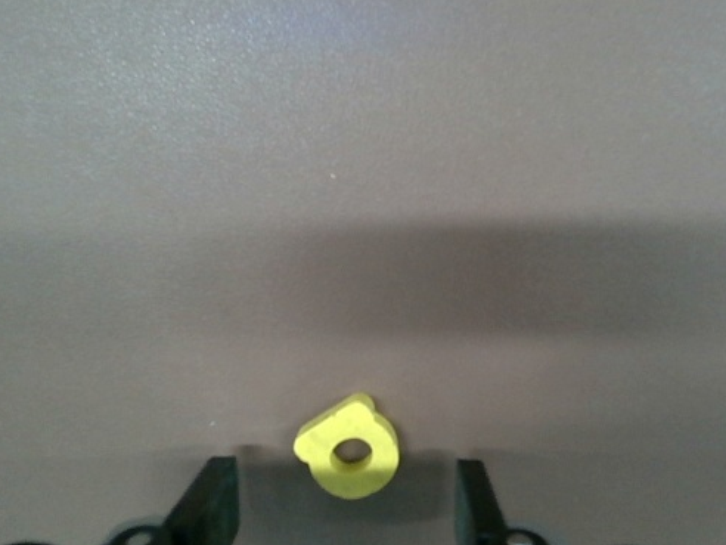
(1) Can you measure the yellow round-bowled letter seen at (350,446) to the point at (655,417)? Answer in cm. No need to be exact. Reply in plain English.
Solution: The estimated distance from the point at (655,417) to the yellow round-bowled letter seen at (350,446) is 8 cm.
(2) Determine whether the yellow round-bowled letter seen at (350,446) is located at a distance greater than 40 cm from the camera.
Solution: no
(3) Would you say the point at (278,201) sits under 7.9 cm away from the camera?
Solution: no
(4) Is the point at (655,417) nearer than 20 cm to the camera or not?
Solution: yes
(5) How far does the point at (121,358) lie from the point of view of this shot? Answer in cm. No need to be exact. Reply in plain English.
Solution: The point at (121,358) has a depth from the camera of 16 cm.
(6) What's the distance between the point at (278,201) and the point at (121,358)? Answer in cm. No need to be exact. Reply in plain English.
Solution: The Euclidean distance from the point at (278,201) to the point at (121,358) measures 6 cm.
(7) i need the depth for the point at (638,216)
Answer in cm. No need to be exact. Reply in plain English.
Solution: The point at (638,216) is at a depth of 14 cm.
